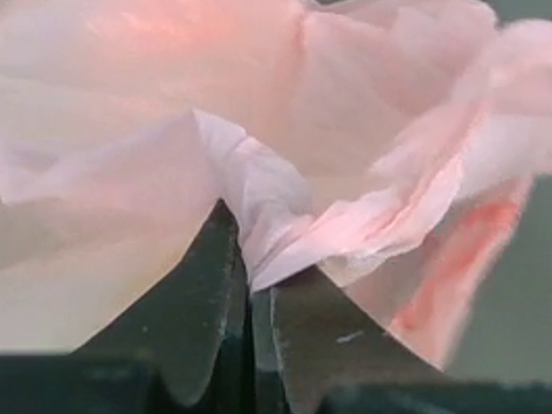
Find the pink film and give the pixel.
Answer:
(176,82)

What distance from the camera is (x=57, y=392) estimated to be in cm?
3.5

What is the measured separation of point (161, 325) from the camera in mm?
92

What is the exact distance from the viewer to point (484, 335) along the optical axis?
0.409 meters

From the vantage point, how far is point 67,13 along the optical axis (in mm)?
276

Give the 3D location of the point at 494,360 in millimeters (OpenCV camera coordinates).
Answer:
(106, 74, 409)

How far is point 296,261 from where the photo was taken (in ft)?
0.378

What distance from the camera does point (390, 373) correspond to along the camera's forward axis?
81 mm

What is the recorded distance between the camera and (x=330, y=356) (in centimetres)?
8.5

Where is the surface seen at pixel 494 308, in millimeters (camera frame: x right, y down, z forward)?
(107, 49, 413)

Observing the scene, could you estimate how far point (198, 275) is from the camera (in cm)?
10.9
